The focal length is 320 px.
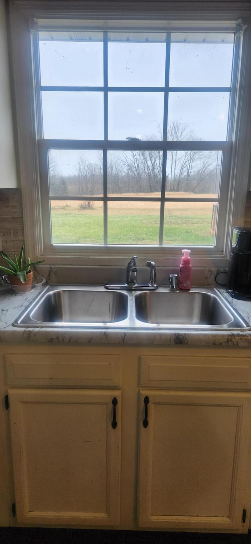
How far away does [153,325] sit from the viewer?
121cm

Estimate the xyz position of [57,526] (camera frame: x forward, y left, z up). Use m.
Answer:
(1.36, 0.29, -1.10)

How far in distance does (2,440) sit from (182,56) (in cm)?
194

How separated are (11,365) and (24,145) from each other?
1078mm

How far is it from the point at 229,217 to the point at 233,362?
2.74 ft

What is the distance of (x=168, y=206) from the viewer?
1.74m

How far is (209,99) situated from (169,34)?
36cm

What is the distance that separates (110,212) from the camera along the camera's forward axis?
1758mm

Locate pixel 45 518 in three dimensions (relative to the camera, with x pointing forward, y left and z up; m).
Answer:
(1.31, 0.33, -1.02)

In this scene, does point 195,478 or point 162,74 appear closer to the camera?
point 195,478

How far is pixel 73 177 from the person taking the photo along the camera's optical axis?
172 centimetres

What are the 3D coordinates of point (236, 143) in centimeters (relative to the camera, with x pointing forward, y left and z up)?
(161, -57, 65)

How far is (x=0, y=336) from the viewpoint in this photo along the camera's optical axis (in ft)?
3.73

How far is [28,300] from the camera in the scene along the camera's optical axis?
1.45 m

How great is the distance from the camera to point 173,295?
1.62 meters

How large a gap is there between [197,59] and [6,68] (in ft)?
3.05

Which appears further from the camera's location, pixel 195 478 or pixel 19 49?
pixel 19 49

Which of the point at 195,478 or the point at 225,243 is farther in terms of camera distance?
the point at 225,243

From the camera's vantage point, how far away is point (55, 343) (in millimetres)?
1152

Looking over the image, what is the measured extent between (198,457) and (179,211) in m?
1.18

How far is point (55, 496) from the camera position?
4.25ft
